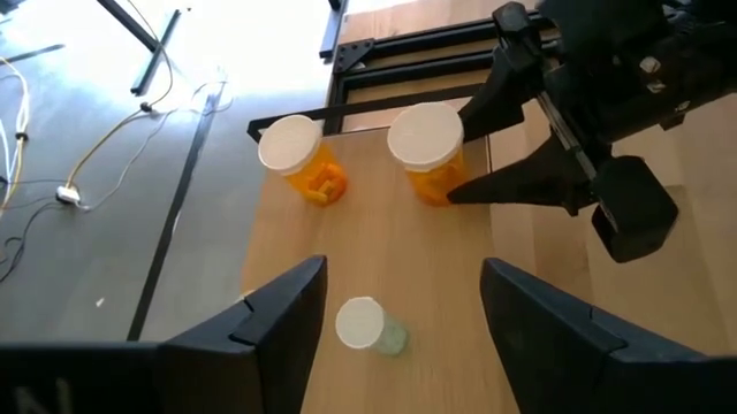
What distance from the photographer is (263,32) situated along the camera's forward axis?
83.38 inches

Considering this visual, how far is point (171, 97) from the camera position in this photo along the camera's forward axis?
6.952 feet

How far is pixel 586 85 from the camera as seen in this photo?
0.687 feet

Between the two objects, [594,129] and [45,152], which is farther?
[45,152]

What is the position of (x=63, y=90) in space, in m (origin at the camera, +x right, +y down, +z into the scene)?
(-2.107, -0.826, 2.526)

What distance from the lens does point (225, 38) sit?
7.323 ft

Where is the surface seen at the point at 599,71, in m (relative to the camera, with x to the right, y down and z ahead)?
(0.116, -0.071, 0.188)

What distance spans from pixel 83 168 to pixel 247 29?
47.90 inches

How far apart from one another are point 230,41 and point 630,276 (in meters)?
2.384

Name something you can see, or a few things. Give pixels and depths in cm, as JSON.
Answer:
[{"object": "small green bottle", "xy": [369, 326], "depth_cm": 20.0}]

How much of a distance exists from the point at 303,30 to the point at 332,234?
198.3 cm

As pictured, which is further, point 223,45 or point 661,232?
point 223,45

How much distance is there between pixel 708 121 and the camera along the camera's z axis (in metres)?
0.391

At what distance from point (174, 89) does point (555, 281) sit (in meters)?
2.354

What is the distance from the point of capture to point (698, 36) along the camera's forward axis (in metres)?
0.179

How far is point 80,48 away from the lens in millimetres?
2732

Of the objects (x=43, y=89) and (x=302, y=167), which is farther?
(x=43, y=89)

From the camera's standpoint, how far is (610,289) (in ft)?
1.152
